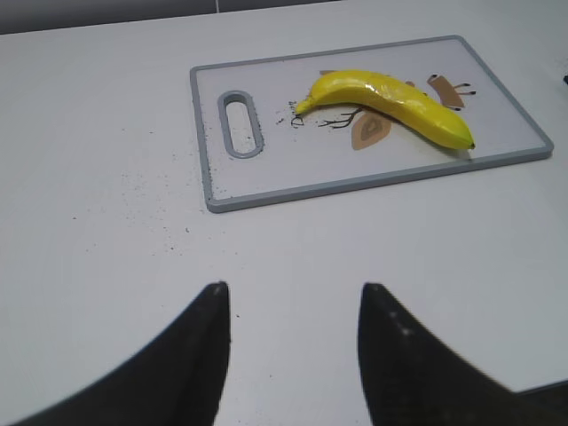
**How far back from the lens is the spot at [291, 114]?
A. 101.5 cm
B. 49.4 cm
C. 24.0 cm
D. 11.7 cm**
B. 49.4 cm

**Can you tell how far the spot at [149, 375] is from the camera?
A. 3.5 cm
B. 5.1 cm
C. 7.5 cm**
C. 7.5 cm

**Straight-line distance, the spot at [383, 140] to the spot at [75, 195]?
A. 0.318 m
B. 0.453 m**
A. 0.318 m

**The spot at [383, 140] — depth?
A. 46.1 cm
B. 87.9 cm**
A. 46.1 cm

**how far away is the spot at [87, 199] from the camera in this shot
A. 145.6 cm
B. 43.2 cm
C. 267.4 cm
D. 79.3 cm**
B. 43.2 cm

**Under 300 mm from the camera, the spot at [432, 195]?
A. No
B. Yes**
A. No

